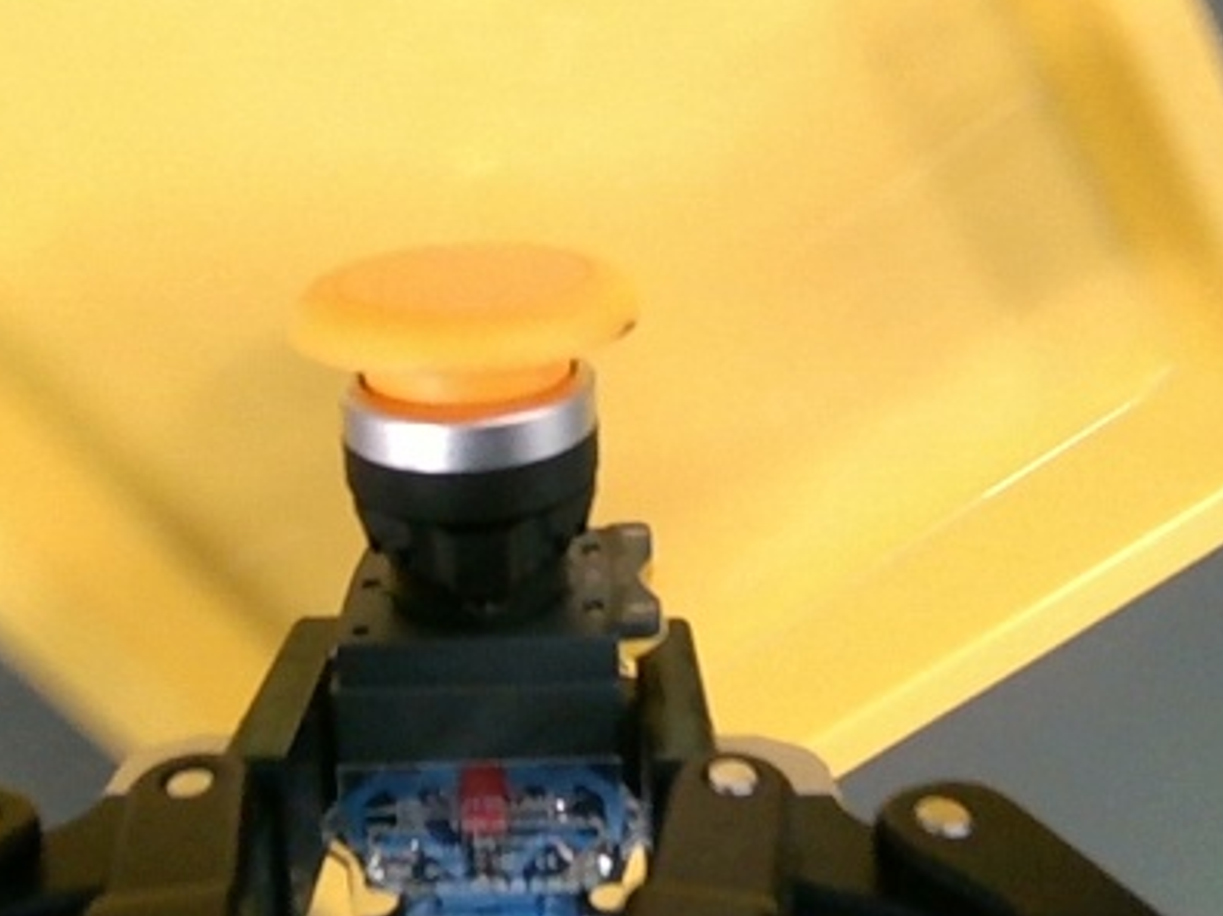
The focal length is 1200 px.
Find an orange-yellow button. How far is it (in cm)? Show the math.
Location: (444, 323)
Endpoints: (292, 333), (632, 318)
Apparent size = √((632 - 292)² + (333 - 318)²) = 340 px
Actual size ≈ 4.2 cm
Distance = focal length · actual size / apparent size = 1200 · 4.2 / 340 = 14.8 cm
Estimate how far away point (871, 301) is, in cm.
27.0
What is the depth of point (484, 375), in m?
0.137
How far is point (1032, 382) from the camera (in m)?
0.282
